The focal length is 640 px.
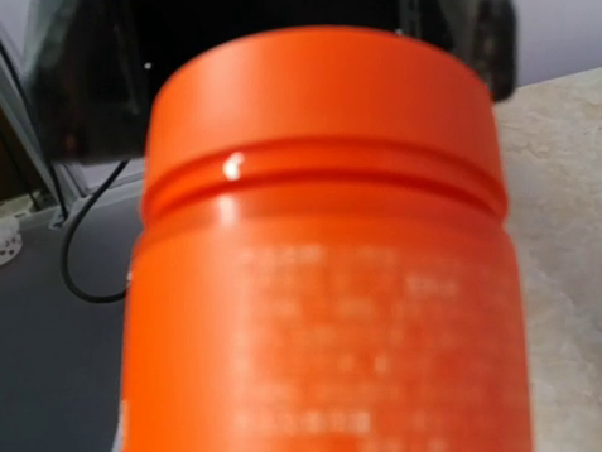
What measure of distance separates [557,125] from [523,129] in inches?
1.29

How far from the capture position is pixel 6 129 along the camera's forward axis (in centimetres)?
74.4

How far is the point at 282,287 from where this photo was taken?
61mm

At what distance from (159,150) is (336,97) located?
23mm

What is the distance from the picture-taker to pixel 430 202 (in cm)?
6.7

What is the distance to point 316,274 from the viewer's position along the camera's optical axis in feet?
0.201

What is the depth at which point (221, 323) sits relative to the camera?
2.44 inches

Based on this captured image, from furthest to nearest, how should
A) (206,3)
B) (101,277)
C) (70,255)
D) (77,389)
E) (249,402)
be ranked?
(70,255), (101,277), (77,389), (206,3), (249,402)

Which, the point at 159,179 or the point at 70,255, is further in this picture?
the point at 70,255

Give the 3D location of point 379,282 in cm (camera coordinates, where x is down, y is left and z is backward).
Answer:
(0.5, -0.8, -6.2)

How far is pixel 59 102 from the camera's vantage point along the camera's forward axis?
0.294 feet

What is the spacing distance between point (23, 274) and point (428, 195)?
691mm

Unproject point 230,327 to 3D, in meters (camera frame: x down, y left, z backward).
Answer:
(0.010, 0.007, -0.061)

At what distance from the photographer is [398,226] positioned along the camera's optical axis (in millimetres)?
64

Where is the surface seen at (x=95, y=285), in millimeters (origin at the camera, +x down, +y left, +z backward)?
(58, 201, -611)

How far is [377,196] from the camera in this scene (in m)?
0.065

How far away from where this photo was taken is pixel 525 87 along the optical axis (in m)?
0.658

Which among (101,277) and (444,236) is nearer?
(444,236)

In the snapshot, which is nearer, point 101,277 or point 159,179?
point 159,179

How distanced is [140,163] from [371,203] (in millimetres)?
731

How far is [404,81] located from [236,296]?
31 mm

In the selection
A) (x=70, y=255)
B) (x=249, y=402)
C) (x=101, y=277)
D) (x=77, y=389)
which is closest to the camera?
(x=249, y=402)

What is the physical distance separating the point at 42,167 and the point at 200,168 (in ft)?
2.457
